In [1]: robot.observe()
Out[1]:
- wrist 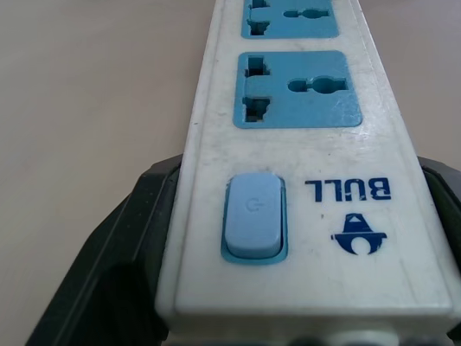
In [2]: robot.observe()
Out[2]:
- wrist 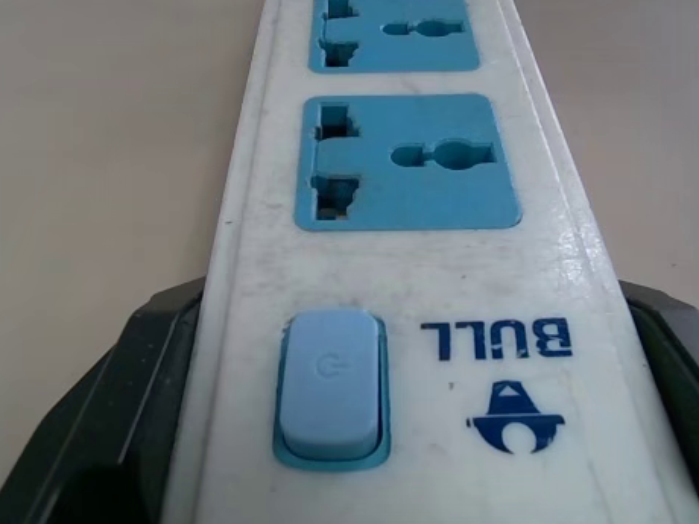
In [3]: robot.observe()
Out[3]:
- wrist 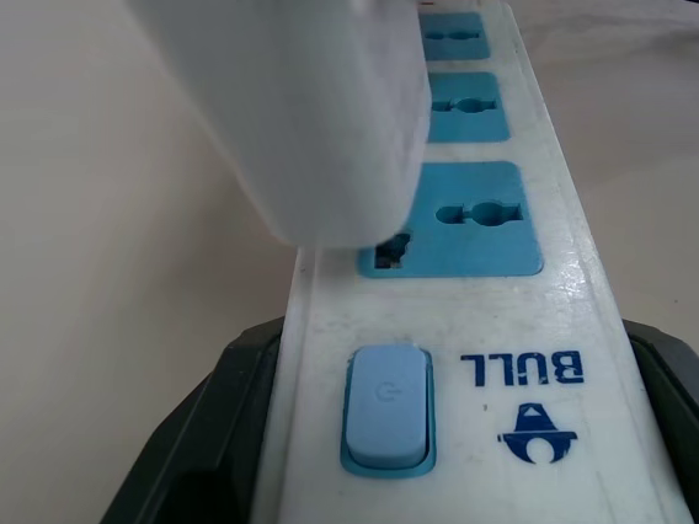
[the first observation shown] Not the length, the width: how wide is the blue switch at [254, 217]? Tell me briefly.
1.2 cm

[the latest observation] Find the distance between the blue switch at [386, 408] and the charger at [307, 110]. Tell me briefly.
3.9 cm or so.

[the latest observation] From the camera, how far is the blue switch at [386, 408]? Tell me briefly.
Its depth is about 6.5 cm.

